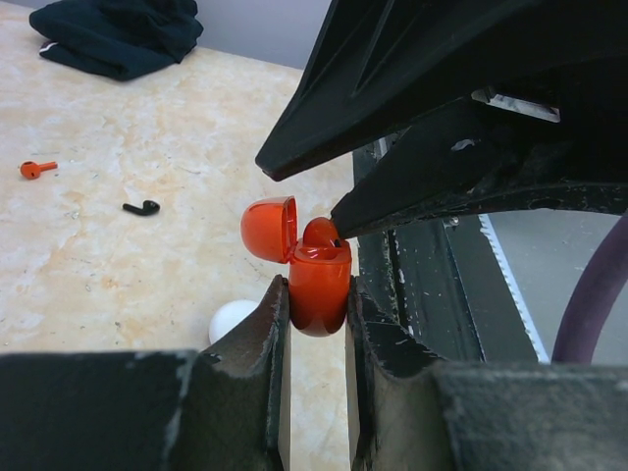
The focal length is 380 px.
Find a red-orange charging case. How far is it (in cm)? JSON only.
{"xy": [319, 257], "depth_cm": 12.4}
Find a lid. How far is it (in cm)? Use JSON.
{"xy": [269, 221], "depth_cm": 11.8}
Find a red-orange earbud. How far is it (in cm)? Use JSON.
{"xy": [31, 171], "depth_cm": 35.5}
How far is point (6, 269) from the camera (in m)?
0.289
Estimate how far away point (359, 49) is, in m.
0.115
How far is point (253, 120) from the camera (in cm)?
52.5
